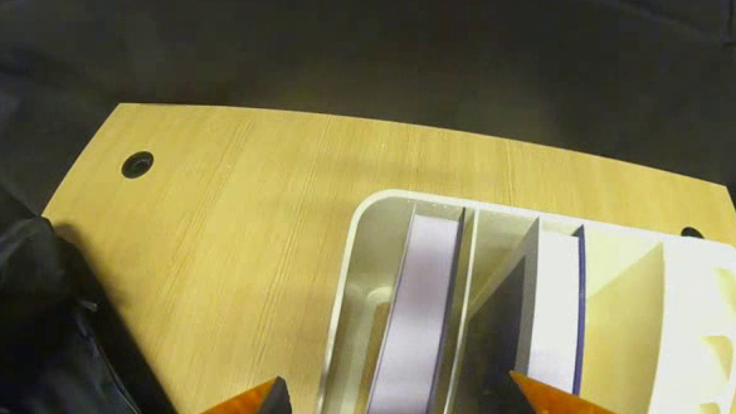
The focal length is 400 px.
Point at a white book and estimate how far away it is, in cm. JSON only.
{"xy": [419, 311], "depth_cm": 18.9}
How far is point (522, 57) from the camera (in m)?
0.37
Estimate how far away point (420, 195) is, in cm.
28.7
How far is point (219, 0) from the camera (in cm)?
35.3
